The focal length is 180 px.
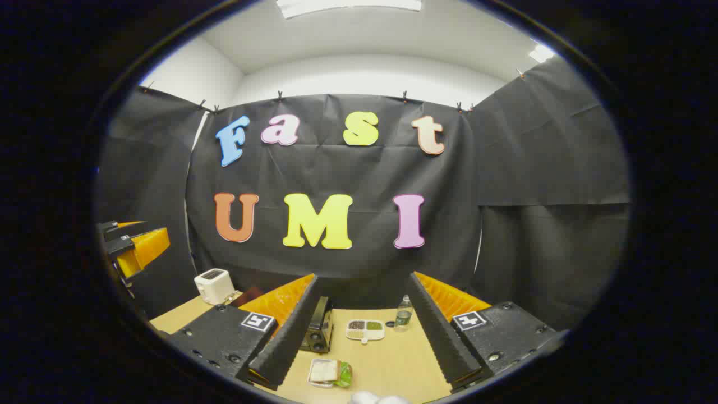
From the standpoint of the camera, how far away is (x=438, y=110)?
90.2cm

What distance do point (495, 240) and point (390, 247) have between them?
54.7 cm

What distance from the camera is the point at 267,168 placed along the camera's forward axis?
32.26 inches

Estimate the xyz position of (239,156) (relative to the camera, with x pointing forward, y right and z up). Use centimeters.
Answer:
(79.7, -66.6, 31.2)

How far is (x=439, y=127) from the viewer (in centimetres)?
88.4

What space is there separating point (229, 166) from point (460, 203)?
1.284 meters

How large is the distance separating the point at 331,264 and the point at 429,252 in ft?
1.584

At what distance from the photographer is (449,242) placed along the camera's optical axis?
82.1 centimetres

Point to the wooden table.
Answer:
(387, 359)

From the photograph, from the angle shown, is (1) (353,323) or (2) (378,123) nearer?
(1) (353,323)

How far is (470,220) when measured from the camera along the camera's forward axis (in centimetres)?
82.8

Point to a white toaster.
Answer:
(213, 284)

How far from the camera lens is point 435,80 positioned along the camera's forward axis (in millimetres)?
972

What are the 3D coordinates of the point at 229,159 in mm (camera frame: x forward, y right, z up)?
(780, -736, 295)

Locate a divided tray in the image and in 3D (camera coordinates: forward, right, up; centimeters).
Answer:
(364, 328), at (61.3, 2.2, -61.1)

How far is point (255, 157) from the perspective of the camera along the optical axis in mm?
814

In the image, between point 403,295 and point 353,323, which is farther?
point 403,295

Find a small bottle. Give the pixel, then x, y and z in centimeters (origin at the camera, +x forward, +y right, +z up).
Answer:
(402, 315), at (57.7, 17.1, -49.8)

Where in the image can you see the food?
(329, 371)

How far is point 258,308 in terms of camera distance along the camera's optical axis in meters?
0.080

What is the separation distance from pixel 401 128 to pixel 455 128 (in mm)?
352
